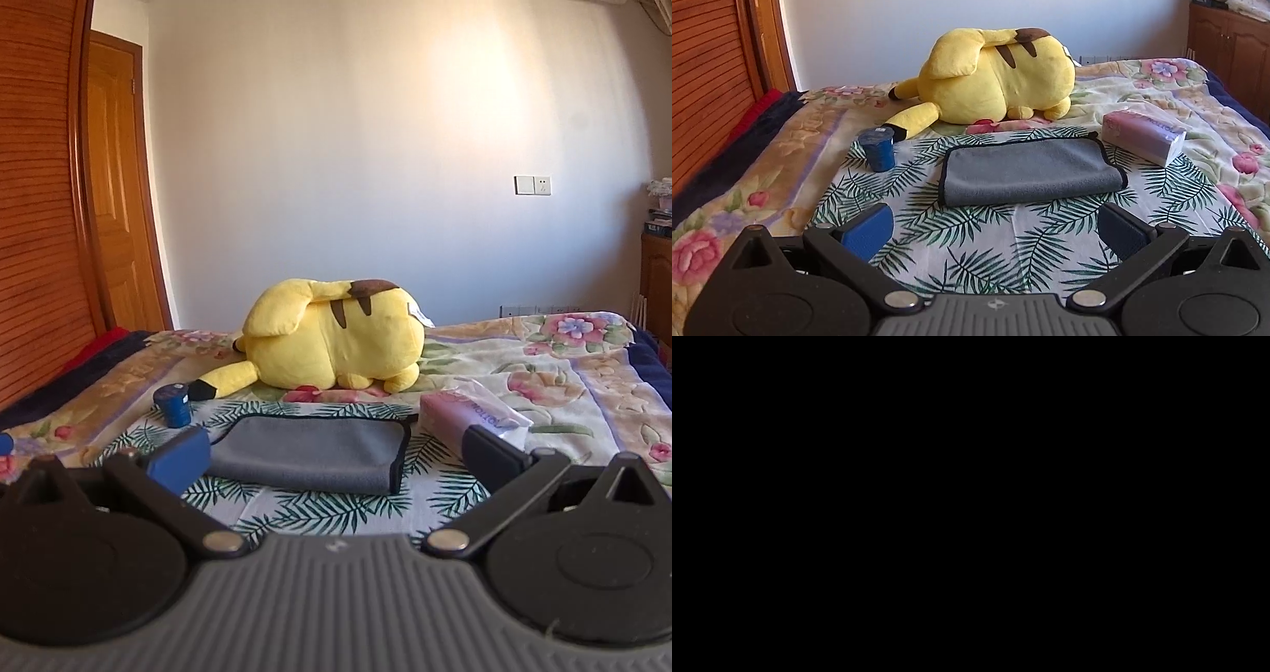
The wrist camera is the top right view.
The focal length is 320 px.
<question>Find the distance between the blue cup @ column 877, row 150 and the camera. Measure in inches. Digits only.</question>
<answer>20.9</answer>
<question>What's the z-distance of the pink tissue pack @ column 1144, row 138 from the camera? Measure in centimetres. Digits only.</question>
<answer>53.9</answer>
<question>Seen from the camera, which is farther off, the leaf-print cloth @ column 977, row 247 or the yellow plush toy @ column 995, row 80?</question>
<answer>yellow plush toy</answer>
